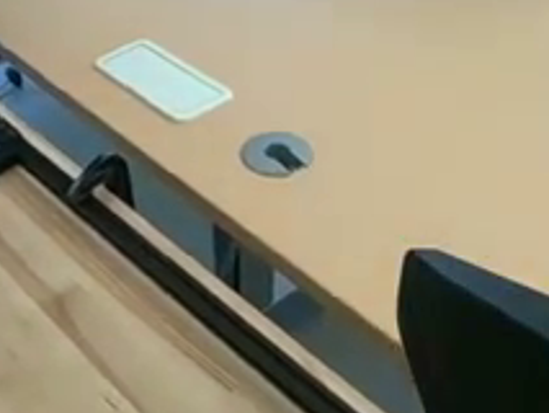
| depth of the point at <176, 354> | 71.6 cm. |
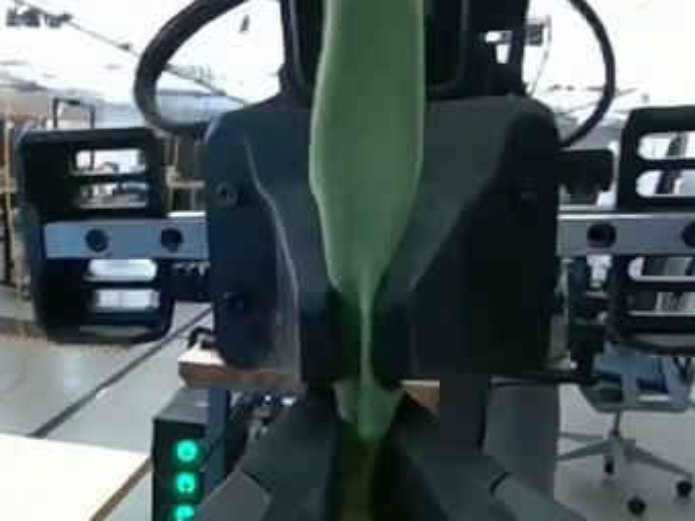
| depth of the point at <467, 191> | 11.9 cm. |
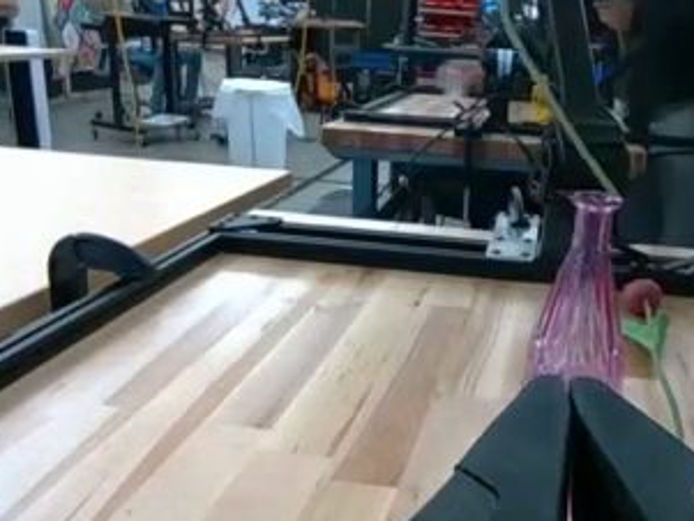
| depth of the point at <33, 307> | 73.1 cm. |
